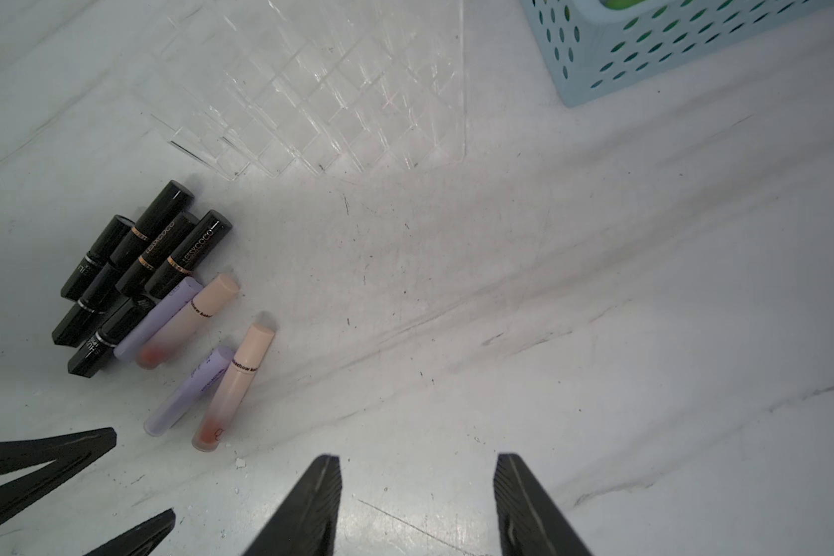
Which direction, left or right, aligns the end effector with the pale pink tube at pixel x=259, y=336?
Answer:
Left.
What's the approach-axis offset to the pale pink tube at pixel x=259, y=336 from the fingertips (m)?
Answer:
0.15 m.
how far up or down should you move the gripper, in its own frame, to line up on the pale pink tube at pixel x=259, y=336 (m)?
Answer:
Down: 0.06 m.
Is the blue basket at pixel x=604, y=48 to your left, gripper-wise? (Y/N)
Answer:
N.
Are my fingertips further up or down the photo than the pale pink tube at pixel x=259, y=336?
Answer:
Down.
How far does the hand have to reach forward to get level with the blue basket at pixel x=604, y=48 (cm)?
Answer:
16 cm.
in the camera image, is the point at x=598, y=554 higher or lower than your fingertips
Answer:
Lower.
